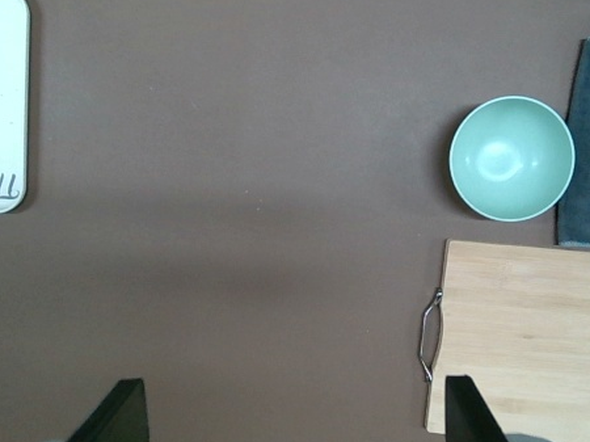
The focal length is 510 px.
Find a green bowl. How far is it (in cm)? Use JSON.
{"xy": [513, 151], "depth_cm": 57.3}
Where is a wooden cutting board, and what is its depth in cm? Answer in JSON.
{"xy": [551, 354], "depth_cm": 59.4}
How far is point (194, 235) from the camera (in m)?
0.601
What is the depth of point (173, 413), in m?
0.621
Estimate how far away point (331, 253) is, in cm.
60.0
